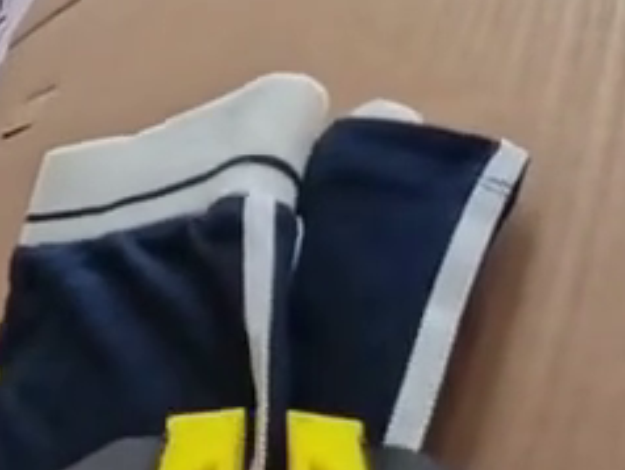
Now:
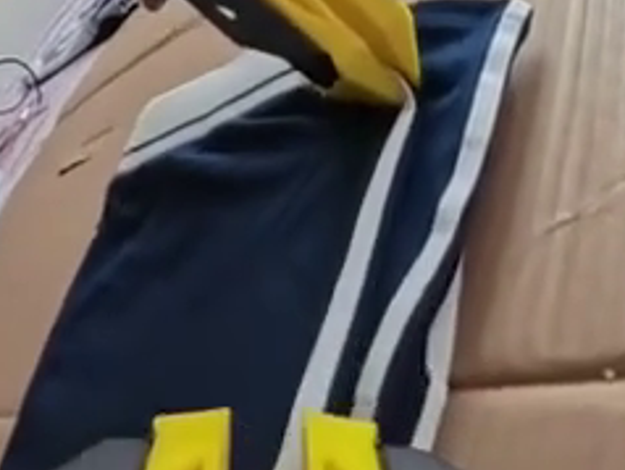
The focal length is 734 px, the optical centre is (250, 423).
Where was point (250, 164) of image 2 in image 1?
[142, 329]
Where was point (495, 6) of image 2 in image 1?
[477, 157]
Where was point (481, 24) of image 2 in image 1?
[452, 195]
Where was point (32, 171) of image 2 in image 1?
out of view
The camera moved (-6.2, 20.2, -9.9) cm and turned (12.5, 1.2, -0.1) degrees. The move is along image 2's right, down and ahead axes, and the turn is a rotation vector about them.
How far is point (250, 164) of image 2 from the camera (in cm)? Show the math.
Same point in image 1: (142, 329)
Lens distortion: too large to triangulate
Estimated depth ~ 46.3 cm
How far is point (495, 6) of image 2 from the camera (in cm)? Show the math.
Same point in image 1: (477, 157)
Lens distortion: too large to triangulate
Estimated depth ~ 37.8 cm
